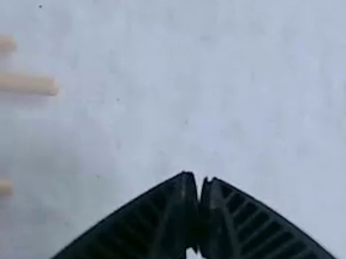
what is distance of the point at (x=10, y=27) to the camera Around 17.6 cm.
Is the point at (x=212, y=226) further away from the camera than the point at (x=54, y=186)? Nope
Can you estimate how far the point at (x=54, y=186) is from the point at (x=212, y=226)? Around 6.1 cm.
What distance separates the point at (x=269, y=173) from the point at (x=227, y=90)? Somewhere around 3.2 cm.
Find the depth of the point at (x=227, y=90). I'd estimate 18.6 cm.
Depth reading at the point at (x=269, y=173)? Somewhere near 18.0 cm.
